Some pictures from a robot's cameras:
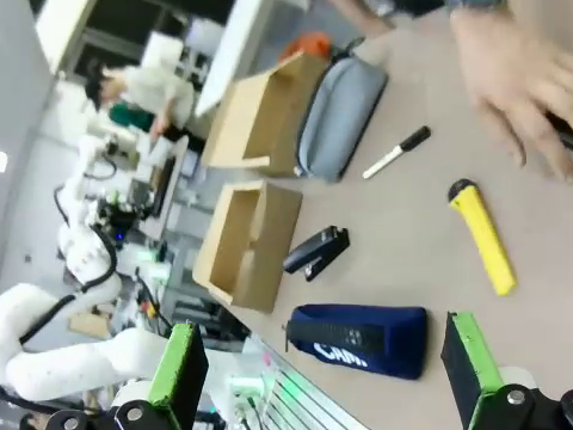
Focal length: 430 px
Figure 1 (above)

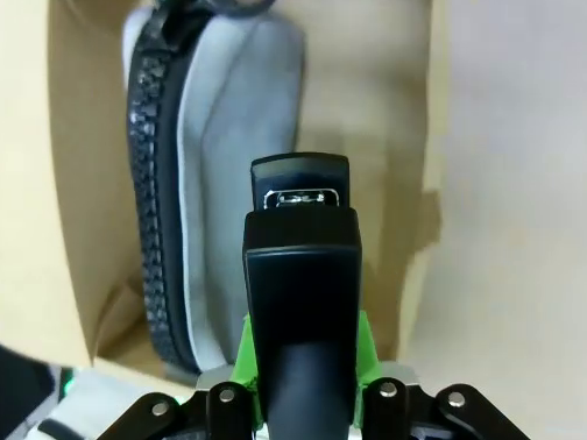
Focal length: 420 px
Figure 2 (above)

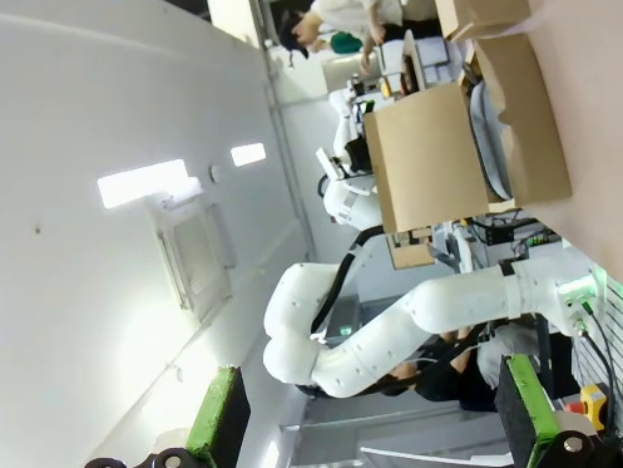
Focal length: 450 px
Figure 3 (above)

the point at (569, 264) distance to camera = 82 cm.
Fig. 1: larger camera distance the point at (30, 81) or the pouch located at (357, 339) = The point at (30, 81).
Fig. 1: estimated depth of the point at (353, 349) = 45 cm.
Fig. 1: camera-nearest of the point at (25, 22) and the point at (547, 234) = The point at (547, 234).
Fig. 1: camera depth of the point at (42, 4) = 477 cm.
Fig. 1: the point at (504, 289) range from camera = 38 cm.
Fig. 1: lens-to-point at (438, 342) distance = 44 cm.
